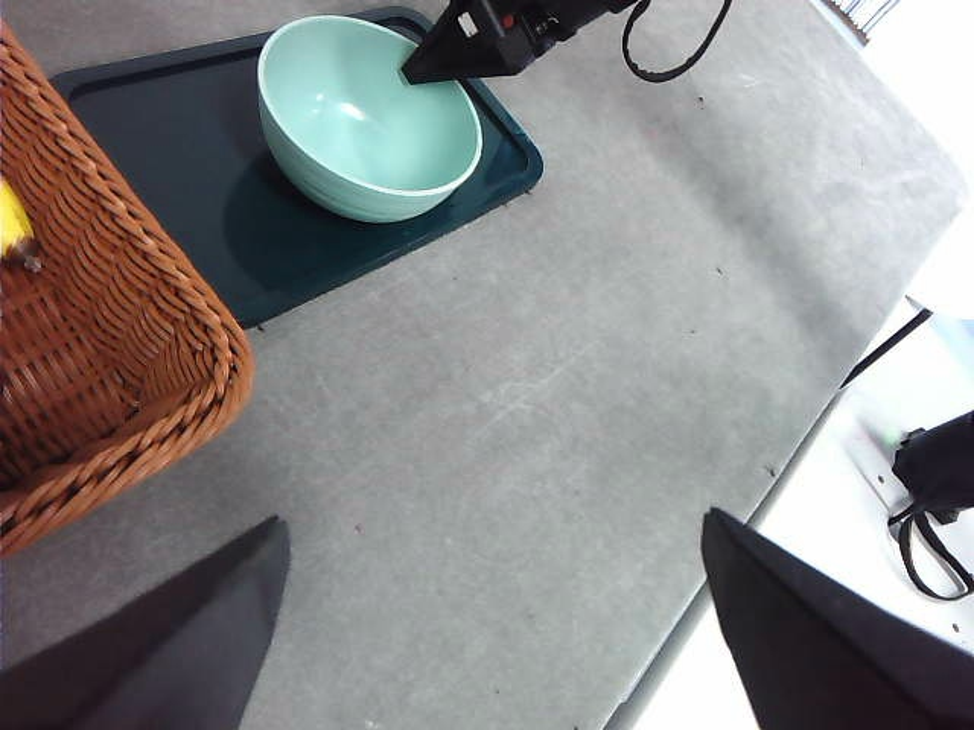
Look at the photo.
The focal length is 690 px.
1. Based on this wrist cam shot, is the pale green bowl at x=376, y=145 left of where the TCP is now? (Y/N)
Y.
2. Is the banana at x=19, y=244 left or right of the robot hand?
Left.
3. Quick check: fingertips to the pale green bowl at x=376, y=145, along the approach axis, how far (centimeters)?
34.1 cm.
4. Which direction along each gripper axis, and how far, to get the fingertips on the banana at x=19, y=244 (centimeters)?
Left: 18.6 cm, up: 2.2 cm and forward: 16.2 cm.
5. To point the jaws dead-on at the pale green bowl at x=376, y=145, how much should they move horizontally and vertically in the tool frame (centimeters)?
Left: 7.6 cm and up: 4.9 cm.
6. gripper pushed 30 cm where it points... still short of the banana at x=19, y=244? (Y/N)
N.
